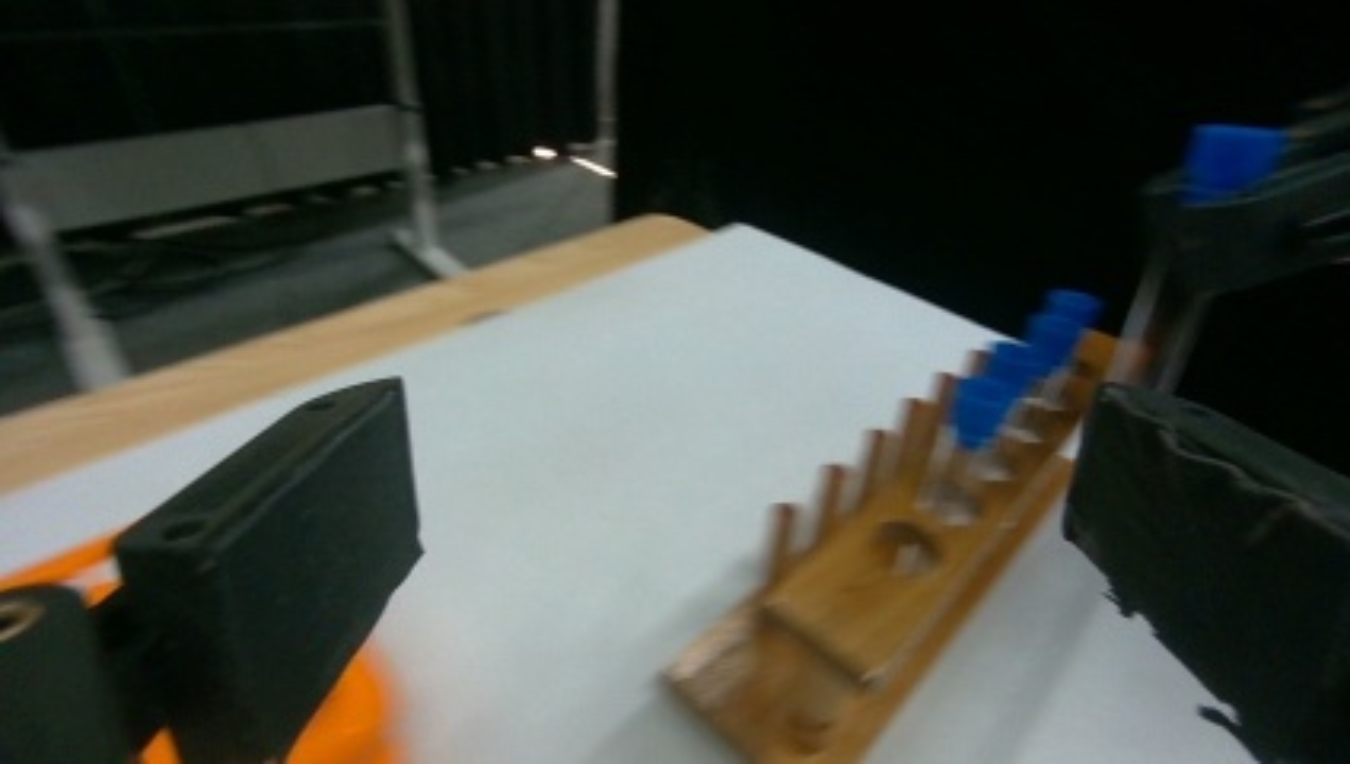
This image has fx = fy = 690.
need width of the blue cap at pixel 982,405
14 mm.
